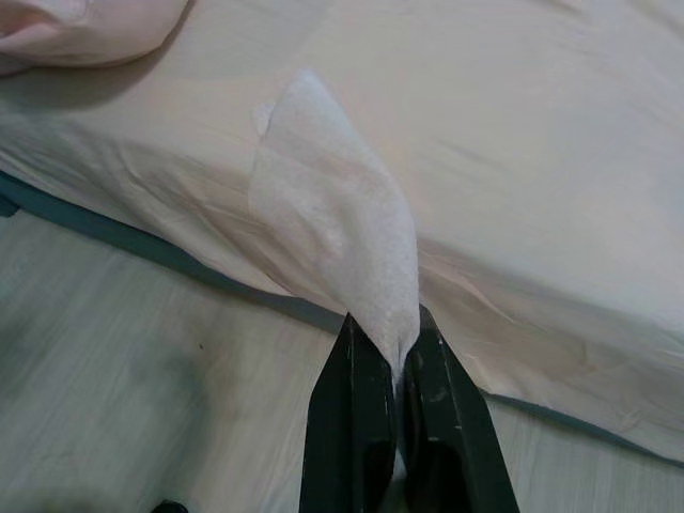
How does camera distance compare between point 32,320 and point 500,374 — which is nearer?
point 500,374

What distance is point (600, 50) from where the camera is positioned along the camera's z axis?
0.480 metres

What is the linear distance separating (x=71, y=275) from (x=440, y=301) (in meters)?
0.735

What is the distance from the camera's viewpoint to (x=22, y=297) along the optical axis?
2.684ft

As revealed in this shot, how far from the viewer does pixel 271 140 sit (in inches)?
3.69

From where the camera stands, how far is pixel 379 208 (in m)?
0.079

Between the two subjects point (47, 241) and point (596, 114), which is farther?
point (47, 241)

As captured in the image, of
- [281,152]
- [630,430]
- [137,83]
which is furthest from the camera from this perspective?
[630,430]

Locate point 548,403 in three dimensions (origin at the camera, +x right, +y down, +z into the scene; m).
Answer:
(0.250, 0.180, 0.529)

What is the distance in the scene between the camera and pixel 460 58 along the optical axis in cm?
46.4

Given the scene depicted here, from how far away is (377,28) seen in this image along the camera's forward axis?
476 millimetres

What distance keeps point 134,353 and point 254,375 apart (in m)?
0.222

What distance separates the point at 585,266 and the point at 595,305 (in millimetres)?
34

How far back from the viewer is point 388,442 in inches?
2.54

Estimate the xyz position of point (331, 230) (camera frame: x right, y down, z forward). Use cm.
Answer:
(-0.2, -0.4, 8.4)

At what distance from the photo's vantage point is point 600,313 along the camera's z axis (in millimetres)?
377

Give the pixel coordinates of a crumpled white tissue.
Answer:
(333, 220)

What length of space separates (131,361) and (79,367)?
89 millimetres
